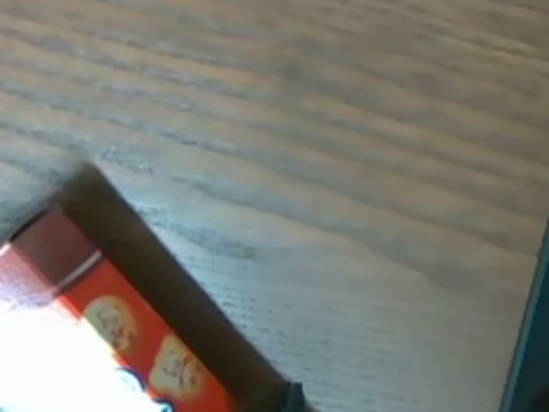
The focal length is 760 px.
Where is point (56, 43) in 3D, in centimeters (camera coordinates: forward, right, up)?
(28.1, -7.6, 5.8)

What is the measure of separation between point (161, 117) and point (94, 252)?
53mm

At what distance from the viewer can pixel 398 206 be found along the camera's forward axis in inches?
11.26

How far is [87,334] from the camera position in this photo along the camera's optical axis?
10.08 inches

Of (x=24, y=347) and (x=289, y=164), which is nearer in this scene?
(x=24, y=347)

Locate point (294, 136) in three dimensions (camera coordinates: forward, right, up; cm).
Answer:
(28.3, 0.8, 2.6)

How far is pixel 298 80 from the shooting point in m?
0.280

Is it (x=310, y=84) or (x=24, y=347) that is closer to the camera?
(x=24, y=347)

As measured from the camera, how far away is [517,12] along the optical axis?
0.271m

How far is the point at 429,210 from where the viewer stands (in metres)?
0.286

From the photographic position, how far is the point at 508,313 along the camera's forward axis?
292 mm

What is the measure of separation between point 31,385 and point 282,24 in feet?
0.480

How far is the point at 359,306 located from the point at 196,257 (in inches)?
2.52

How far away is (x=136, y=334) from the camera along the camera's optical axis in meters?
0.266

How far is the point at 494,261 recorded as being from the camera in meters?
0.288

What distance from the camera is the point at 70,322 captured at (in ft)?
0.838

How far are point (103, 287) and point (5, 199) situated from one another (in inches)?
2.20

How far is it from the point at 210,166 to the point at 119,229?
0.040 meters

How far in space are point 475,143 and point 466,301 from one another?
62mm

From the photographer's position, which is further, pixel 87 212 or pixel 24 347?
pixel 87 212

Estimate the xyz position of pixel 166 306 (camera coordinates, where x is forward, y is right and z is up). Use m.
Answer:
(0.296, -0.039, -0.037)
